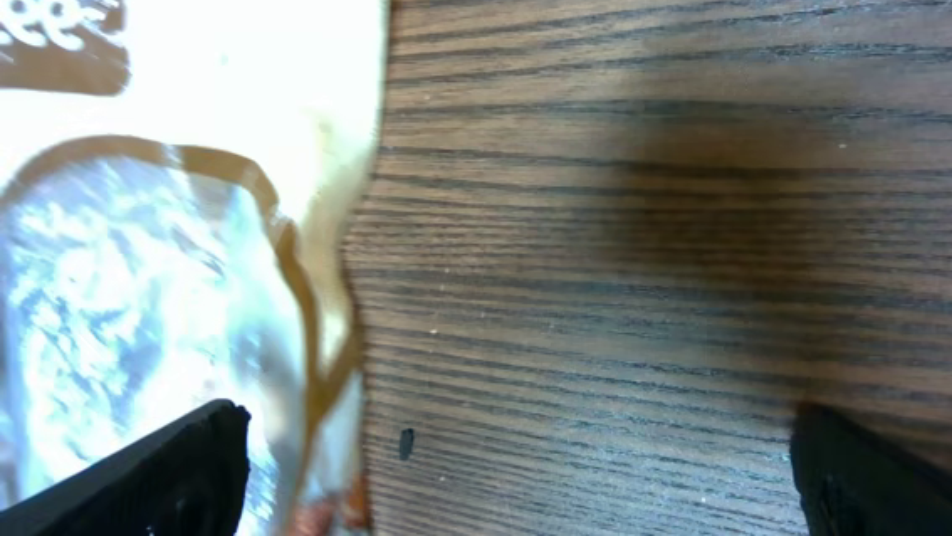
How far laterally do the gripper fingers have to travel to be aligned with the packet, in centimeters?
Left by 7.8 centimeters
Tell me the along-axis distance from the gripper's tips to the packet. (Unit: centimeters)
5.8 centimeters
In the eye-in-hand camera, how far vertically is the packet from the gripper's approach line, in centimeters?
Up by 5.9 centimeters
